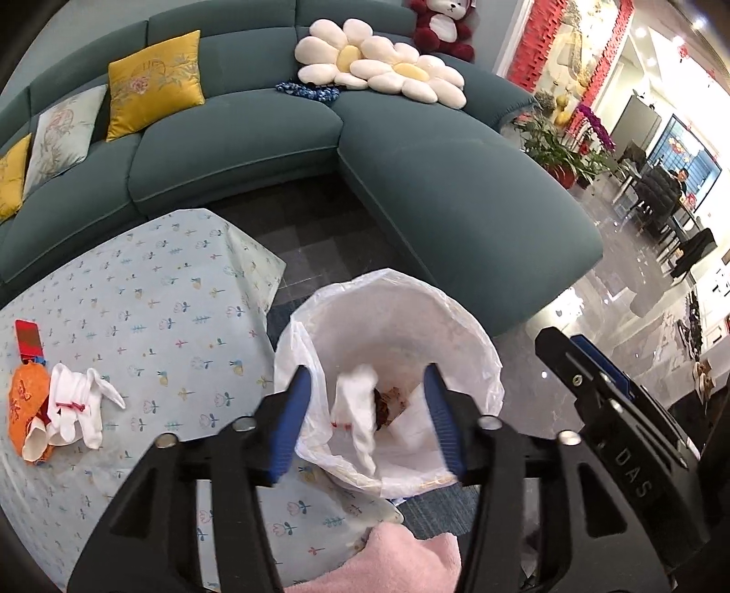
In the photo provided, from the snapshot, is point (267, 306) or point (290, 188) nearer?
point (267, 306)

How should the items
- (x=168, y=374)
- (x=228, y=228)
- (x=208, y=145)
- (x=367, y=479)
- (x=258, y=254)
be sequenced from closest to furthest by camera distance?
(x=367, y=479) → (x=168, y=374) → (x=228, y=228) → (x=258, y=254) → (x=208, y=145)

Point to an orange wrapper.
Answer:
(25, 411)

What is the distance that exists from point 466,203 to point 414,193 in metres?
0.118

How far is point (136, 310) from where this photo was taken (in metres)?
0.285

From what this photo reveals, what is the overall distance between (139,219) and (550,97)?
249.1 cm

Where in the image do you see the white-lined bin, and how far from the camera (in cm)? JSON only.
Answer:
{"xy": [393, 319], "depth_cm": 40.3}

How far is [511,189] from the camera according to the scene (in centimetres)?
64.8

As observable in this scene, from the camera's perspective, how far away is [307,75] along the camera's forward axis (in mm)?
902

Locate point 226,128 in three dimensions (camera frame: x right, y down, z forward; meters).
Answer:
(-0.418, -0.504, 0.656)

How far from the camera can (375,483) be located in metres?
0.214

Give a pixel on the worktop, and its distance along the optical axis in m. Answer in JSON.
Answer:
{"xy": [137, 319], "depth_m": 0.278}

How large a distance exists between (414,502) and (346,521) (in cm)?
49.8

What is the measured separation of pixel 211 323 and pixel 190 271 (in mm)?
94

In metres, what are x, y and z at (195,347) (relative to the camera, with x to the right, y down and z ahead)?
(-0.198, 0.059, 0.280)

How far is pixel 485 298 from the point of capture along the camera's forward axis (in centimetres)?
50.6

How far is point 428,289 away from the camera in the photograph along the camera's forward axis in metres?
0.345

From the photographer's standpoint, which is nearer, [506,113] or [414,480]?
[414,480]

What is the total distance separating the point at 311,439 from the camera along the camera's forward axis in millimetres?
225

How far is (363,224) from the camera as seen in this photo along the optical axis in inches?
41.91

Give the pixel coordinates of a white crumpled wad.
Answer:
(358, 411)
